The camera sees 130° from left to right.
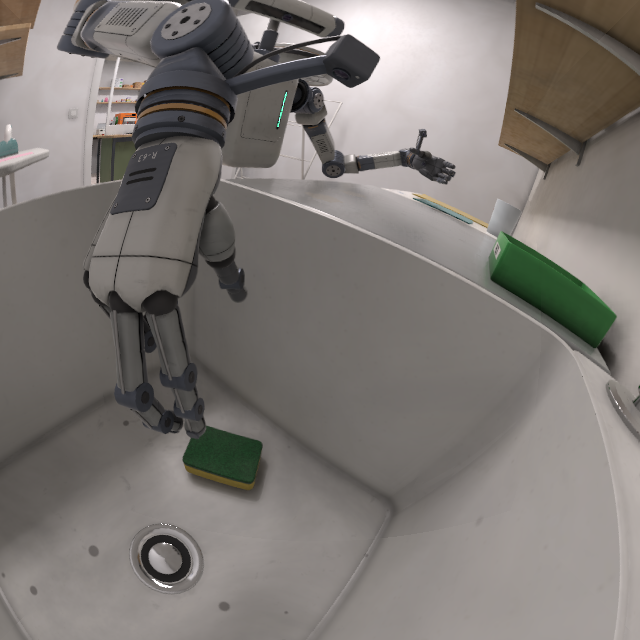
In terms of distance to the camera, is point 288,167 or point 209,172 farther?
point 288,167

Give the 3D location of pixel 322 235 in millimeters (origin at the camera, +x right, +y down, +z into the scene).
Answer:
(2, -82, 264)

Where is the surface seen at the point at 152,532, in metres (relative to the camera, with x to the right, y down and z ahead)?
(-0.197, 0.250, 0.223)

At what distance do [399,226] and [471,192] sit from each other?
1.490m

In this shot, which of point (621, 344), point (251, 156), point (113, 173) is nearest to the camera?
point (621, 344)

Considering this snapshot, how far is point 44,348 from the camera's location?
229 mm

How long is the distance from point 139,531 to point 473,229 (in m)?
0.934

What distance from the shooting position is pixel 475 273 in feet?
0.914

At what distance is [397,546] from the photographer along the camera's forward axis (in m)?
0.232

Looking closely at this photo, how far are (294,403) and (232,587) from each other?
25.6 cm

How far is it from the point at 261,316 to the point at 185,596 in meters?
0.357

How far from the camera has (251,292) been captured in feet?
1.115

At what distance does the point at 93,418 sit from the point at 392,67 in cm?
222.9

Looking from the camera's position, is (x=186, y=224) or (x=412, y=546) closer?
(x=186, y=224)

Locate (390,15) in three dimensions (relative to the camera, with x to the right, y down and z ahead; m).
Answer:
(0.488, -2.110, 1.078)

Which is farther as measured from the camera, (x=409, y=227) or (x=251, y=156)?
(x=251, y=156)

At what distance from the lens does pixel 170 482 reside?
0.936ft

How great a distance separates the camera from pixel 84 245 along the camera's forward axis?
24.0cm

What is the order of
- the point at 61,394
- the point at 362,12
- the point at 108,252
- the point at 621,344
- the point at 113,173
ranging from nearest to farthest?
1. the point at 108,252
2. the point at 621,344
3. the point at 61,394
4. the point at 362,12
5. the point at 113,173

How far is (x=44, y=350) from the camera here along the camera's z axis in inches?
9.05

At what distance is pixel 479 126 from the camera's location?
121.6cm

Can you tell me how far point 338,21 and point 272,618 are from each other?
3.533 ft

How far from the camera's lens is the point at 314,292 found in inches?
11.45
